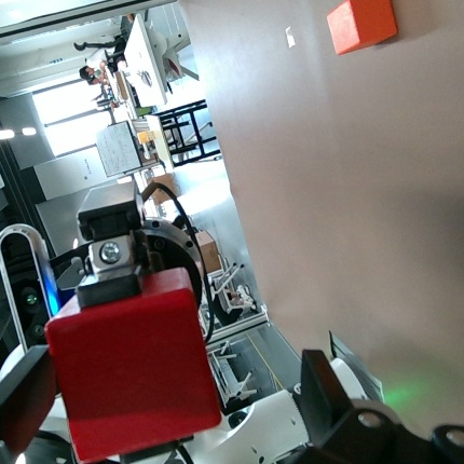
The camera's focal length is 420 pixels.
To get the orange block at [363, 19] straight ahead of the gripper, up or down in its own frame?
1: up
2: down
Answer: 1
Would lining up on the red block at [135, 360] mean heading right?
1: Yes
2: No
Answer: 2
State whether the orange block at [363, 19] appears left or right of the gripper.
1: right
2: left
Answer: 1
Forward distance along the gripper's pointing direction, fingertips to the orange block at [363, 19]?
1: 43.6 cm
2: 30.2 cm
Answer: 2
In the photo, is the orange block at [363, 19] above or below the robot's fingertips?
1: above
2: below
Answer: 1
